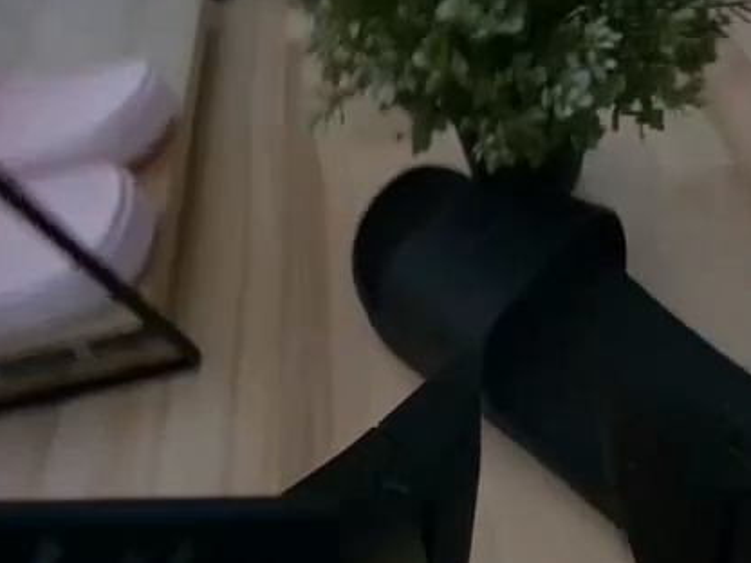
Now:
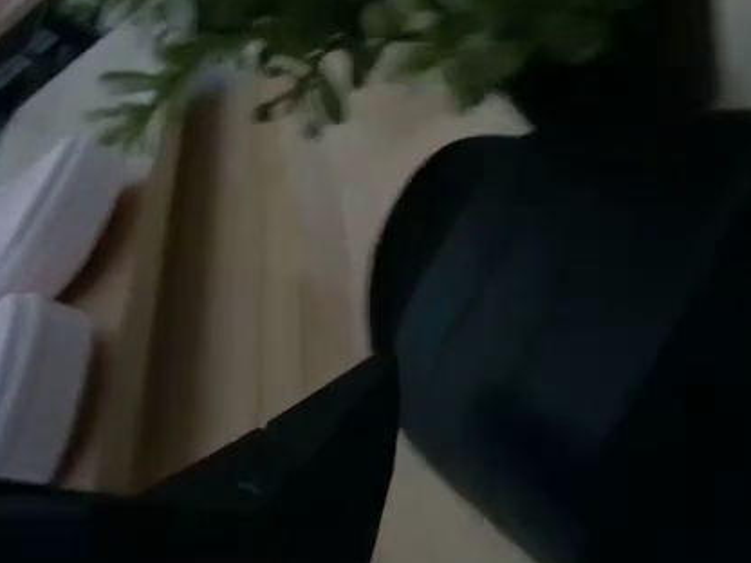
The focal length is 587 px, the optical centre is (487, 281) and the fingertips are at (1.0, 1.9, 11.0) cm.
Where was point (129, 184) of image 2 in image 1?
[175, 115]
